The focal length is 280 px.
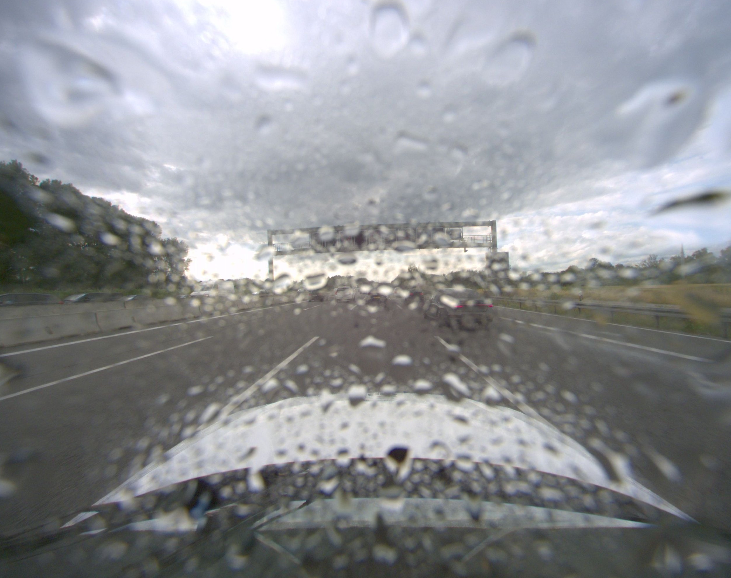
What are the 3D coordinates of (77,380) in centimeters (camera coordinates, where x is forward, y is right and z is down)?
(516, -511, 159)

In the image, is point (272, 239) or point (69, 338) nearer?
point (69, 338)

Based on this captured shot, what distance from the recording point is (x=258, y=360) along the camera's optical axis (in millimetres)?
6355

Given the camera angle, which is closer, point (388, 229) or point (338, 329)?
point (338, 329)

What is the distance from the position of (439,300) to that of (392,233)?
81.9 ft

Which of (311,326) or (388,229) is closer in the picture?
(311,326)

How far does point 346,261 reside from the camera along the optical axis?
34.2 m

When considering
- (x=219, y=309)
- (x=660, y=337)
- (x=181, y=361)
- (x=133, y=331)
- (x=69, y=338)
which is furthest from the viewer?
(x=219, y=309)

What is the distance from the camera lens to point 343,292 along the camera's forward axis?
1169 inches

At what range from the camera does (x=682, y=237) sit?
1304 centimetres

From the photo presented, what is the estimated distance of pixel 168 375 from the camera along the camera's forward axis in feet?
17.4

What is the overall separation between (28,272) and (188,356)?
11460cm

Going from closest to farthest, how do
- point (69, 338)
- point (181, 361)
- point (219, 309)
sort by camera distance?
point (181, 361), point (69, 338), point (219, 309)

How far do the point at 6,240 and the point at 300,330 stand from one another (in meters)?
117

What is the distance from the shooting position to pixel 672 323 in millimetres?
10707

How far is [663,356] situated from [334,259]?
1180 inches

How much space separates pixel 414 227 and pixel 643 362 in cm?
2898

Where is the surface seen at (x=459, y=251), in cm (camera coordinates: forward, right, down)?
(3352, 1116, -446)

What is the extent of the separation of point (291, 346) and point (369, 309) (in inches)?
555

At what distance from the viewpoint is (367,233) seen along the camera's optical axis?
33.6m

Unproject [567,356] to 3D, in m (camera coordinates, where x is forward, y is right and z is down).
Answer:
(6.15, 4.42, 1.45)

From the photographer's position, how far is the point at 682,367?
5184 mm

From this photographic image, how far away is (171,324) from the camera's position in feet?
44.8
